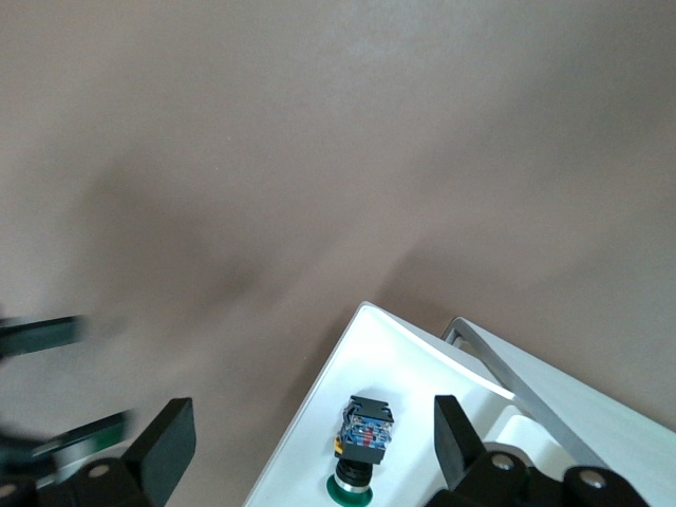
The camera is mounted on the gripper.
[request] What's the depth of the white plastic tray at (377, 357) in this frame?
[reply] ~34.0 cm
